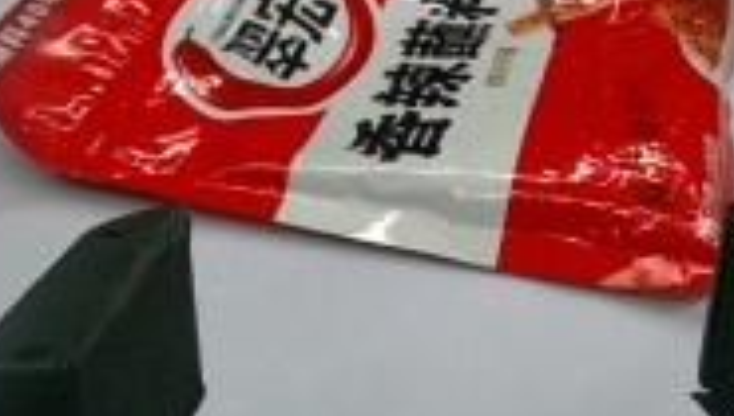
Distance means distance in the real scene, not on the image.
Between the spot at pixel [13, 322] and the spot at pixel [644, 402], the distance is 0.148 meters.
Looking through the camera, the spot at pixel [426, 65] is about 0.269 meters away.
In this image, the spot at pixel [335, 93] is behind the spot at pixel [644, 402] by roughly 0.074 meters.
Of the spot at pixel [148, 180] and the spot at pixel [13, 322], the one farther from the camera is the spot at pixel [148, 180].
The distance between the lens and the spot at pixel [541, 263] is 0.215 meters.
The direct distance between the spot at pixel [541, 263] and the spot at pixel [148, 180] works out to 0.106 meters.
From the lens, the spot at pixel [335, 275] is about 0.218 meters away.
